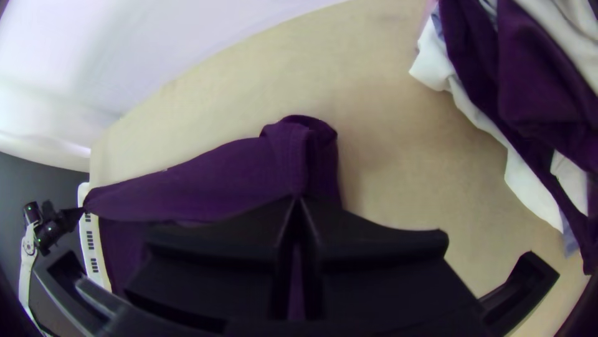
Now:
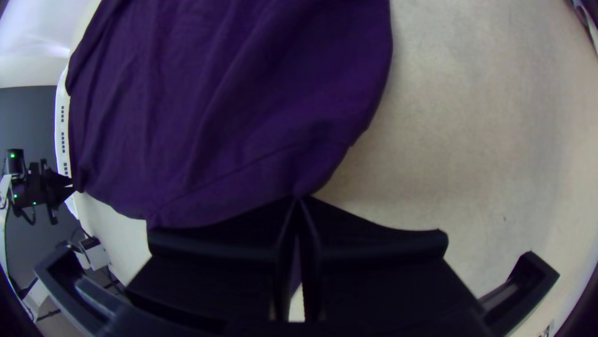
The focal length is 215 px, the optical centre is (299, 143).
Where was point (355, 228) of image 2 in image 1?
on the gripper
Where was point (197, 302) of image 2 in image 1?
on the gripper
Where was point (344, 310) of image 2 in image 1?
on the gripper
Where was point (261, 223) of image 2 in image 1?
on the gripper
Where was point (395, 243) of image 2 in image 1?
on the gripper
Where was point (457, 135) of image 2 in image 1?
out of view
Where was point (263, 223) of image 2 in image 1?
on the gripper
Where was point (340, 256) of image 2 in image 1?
on the gripper
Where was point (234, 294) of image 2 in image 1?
on the gripper
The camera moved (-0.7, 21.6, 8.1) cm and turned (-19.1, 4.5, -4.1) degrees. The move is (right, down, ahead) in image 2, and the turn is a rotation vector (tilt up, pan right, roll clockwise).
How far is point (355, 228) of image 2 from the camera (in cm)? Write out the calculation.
Match in image 1: it moves with the camera, so can't triangulate
Depth ≈ 5.5 cm
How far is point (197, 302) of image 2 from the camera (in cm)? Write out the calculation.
Match in image 1: it moves with the camera, so can't triangulate
Depth ≈ 2.7 cm
